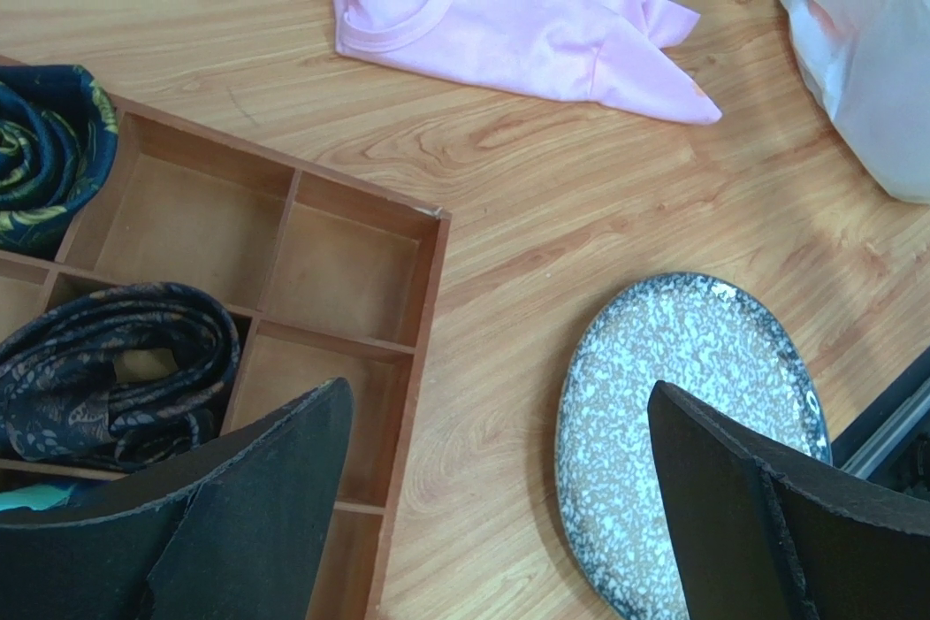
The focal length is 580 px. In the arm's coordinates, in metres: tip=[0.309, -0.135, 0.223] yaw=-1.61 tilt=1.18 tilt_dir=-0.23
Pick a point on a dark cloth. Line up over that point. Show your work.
Dark cloth: pixel (56, 409)
Going straight down, the gripper lands at: (350, 439)
Error right in the picture ≈ -0.127 m
Error up in the picture ≈ 0.002 m
Picture right, in the arm's axes = (cos(yaw), sin(yaw)) = (cos(-1.61), sin(-1.61)) = (-0.039, -0.999)
Picture up, in the arm's axes = (-sin(yaw), cos(yaw)) = (0.999, -0.039)
Move = error right × picture right + error up × picture up = -0.127 × (-0.039, -0.999) + 0.002 × (0.999, -0.039) = (0.007, 0.127) m
Goal = tip + move = (0.309, -0.135) + (0.007, 0.127) = (0.316, -0.008) m
Length of the move = √(0.007² + 0.127²) = 0.127 m
Lined up to begin with (within 0.02 m)? 0.127 ≥ 0.02, so no
